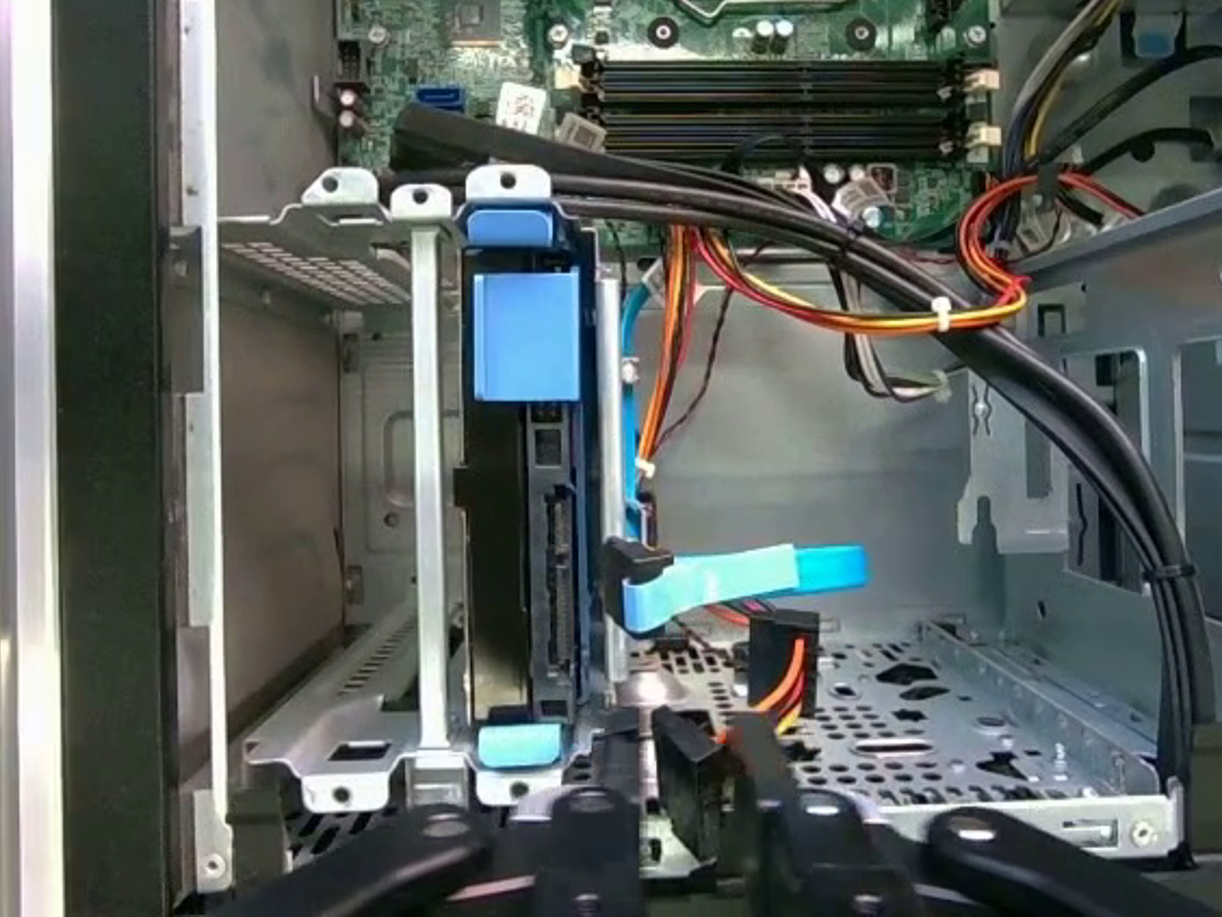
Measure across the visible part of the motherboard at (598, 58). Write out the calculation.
Real span ≈ 24.1 cm
Opposite edges: (341, 58), (989, 58)
Span in pixels = 989 - 341 = 648 px
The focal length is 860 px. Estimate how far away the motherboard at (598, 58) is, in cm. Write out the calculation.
Distance from the camera = focal length · real span / span in pixels = 860 · 24.1 / 648 = 32.0 cm
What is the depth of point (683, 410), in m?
0.333
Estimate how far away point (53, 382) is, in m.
0.155
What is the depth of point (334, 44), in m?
0.307
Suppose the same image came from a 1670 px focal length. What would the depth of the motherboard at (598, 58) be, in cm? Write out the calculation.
Distance from the camera = focal length · real span / span in pixels = 1670 · 24.1 / 648 = 62.1 cm
